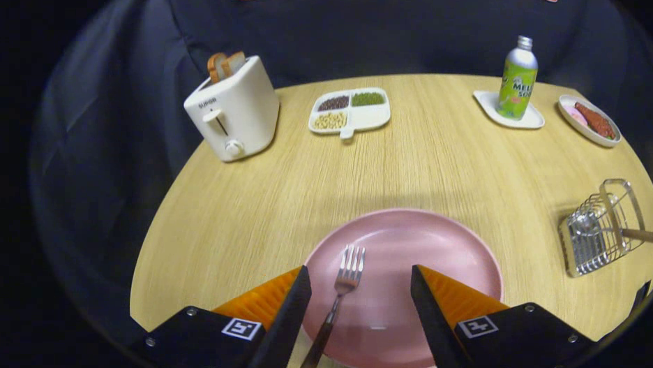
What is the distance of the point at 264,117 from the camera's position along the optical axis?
39.5 cm

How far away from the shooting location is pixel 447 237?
0.21 metres

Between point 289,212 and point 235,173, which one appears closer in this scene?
point 289,212

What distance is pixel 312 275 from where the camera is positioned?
0.21 meters

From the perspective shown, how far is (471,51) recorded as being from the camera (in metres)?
0.44

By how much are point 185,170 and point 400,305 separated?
51.2cm

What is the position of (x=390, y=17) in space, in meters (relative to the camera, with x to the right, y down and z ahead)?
(0.148, -0.516, 0.438)

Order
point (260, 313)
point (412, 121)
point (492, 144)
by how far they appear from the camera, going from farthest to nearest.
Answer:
point (412, 121) → point (492, 144) → point (260, 313)

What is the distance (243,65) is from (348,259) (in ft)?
1.35

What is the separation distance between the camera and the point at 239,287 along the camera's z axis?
0.805 ft

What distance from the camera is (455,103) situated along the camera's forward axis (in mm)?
381

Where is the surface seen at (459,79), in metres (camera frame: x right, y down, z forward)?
(0.319, -0.299, 0.441)

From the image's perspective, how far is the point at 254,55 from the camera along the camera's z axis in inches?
25.90

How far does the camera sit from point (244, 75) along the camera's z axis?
0.33 meters

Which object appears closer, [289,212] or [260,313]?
[260,313]

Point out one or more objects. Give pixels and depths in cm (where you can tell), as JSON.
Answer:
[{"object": "fork", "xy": [335, 305], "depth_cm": 19.6}, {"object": "pink plate", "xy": [439, 246], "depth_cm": 21.2}, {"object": "wire cutlery holder", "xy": [596, 232]}, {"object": "green bottle", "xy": [518, 80], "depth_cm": 23.5}, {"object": "white toaster", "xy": [235, 109], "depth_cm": 33.7}]

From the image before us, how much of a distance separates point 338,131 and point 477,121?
10.02 inches

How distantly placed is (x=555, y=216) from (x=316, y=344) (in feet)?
1.06
